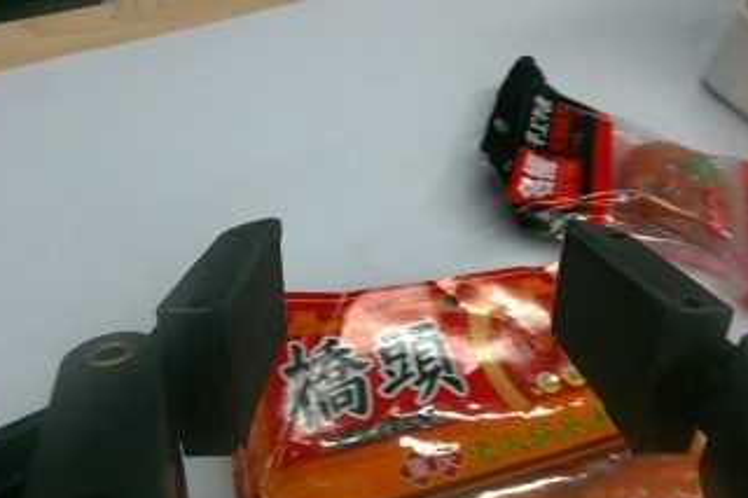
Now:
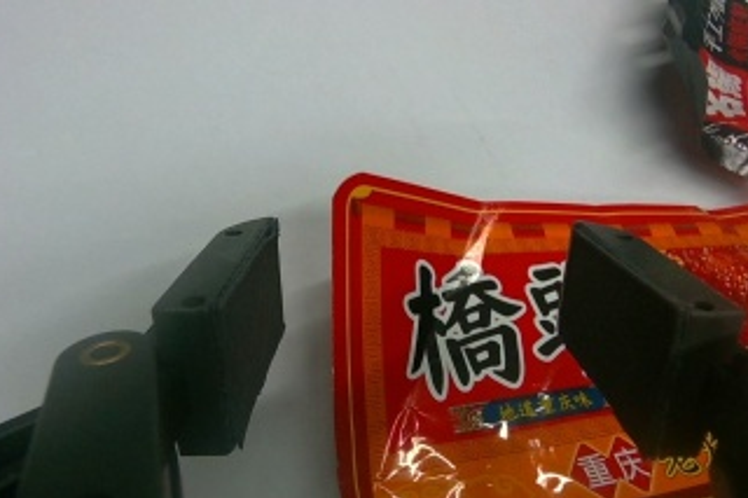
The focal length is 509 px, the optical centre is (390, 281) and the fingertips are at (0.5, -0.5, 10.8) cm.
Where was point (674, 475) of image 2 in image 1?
[476, 464]
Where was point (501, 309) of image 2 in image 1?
[354, 366]
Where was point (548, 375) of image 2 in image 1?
[390, 407]
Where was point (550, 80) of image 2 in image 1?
[407, 192]
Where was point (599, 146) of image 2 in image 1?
[447, 233]
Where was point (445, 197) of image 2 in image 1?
[311, 295]
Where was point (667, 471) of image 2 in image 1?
[472, 462]
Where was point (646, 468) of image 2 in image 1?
[458, 463]
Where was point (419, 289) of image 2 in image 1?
[292, 360]
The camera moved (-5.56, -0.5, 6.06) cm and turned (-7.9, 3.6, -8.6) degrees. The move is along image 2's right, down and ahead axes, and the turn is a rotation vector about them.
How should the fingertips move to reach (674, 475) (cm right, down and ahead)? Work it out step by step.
In image 1: (476, 464)
Lens distortion: small
Without the rotation = (476, 464) rotated by (7.9, -3.6, 8.6) degrees = (419, 395)
Parallax in x = 419 - 674 = -255 px
Pixels from centre = 419 - 390 = 29 px
Depth = (focal length * move right - pixels from centre * move ahead) / parallax = (509 * (-5.56) - 29 * 6.06) / (-255) = (-2830.04 - 175.74) / (-255) = -3005.78 / (-255) = 11.8 cm
Right of the camera ≈ 6.7 cm
Down from the camera ≈ 4.6 cm
Offset = (right, down, depth) - fingertips = (6.7, 4.6, 11.8) - (0.5, -0.5, 10.8) = (6.2, 5.1, 1.0) cm
Between the fingers? no
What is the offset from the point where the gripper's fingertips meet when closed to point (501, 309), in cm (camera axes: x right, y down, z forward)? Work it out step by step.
In image 1: (354, 366)
Lens distortion: small
Without the rotation = (354, 366) rotated by (7.9, -3.6, 8.6) degrees = (315, 287)
Parallax in x = 315 - 501 = -186 px
Pixels from centre = 315 - 390 = -75 px
Depth = (focal length * move right - pixels from centre * move ahead) / parallax = (509 * (-5.56) - (-75) * 6.06) / (-186) = (-2830.04 - (-454.5)) / (-186) = -2375.54 / (-186) = 12.8 cm
Right of the camera = (x - centre x) * depth / focal length = (501 - 390) * 12.8 / 509 = 2.8 cm
Down from the camera = (y - centre y) * depth / focal length = (309 - 281) * 12.8 / 509 = 0.7 cm
Offset = (right, down, depth) - fingertips = (2.8, 0.7, 12.8) - (0.5, -0.5, 10.8) = (2.3, 1.2, 2.0) cm
Between the fingers? no
